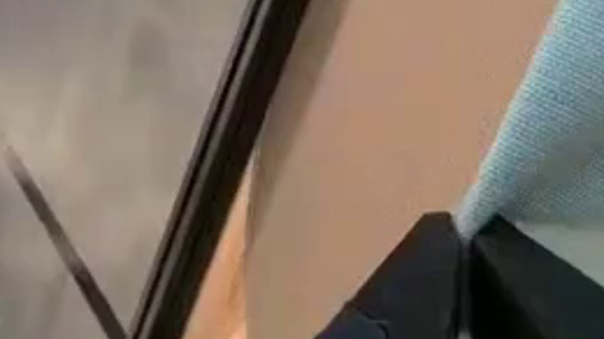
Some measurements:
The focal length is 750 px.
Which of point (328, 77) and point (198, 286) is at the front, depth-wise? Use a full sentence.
Between point (198, 286) and point (328, 77), the nearer to the camera turns out to be point (328, 77).

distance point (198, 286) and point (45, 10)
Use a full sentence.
The segment joining point (198, 286) and point (45, 10) has a length of 2.75 m.

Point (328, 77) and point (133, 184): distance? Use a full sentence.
The straight-line distance between point (328, 77) and point (133, 184) is 1.93 m.

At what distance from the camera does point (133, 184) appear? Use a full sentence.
Relative to the camera, point (133, 184) sits at a depth of 2.21 m.

